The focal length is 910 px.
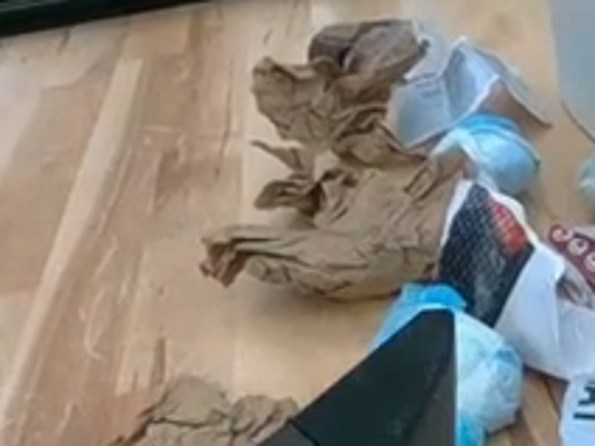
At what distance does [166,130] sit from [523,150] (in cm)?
22.7

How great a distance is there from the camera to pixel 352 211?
378 millimetres

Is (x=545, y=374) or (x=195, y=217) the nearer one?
(x=545, y=374)

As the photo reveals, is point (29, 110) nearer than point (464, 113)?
No

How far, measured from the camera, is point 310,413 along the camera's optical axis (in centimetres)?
7.8

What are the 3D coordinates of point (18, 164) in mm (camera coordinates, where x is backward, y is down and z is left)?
(-534, -33, 149)

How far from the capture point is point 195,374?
353mm

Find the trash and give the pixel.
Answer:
(411, 208)

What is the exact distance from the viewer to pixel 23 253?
0.451 metres

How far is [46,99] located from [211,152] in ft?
0.514

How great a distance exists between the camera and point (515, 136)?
1.286 ft

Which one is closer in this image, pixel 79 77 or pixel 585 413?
pixel 585 413

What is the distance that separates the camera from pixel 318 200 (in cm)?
39.3

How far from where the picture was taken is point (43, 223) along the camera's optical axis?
0.473 metres

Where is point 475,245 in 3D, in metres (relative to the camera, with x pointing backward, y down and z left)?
(-0.328, 0.008, -0.065)

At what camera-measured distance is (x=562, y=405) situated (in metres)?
0.267

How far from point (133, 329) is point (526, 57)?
0.278 metres

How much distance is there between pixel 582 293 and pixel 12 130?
38.0 cm
